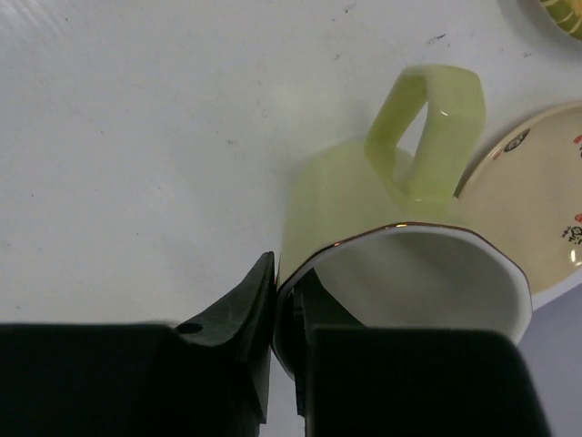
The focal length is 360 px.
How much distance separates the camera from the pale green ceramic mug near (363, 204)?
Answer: 11.9 cm
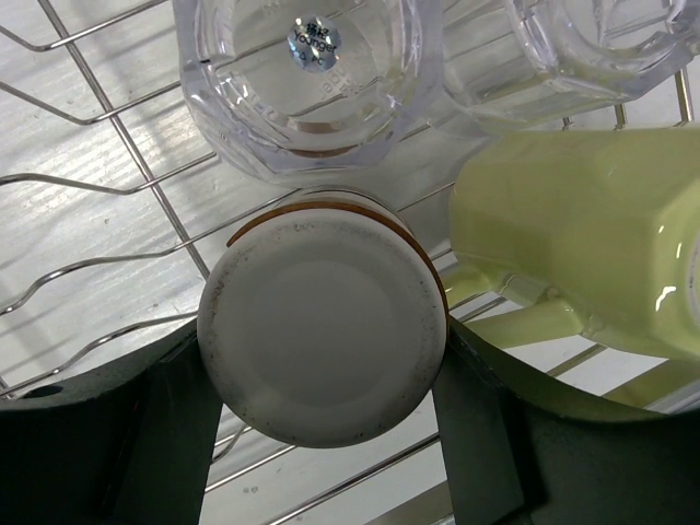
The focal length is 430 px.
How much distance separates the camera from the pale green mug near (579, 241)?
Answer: 12.6 cm
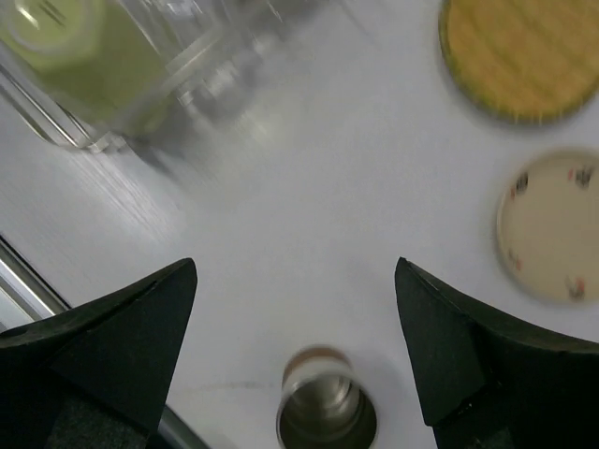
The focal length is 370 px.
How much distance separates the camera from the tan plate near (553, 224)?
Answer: 36.8 cm
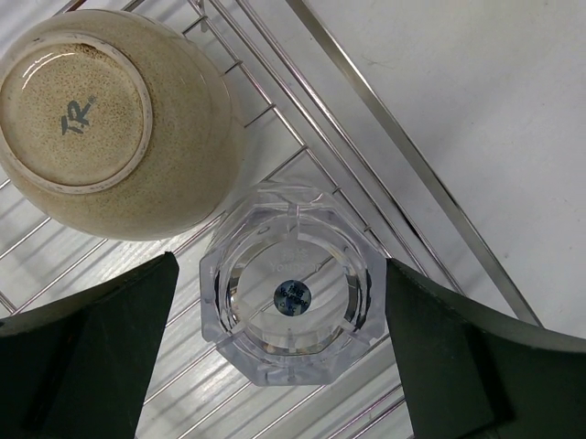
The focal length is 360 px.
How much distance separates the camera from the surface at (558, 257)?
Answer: 24.1 cm
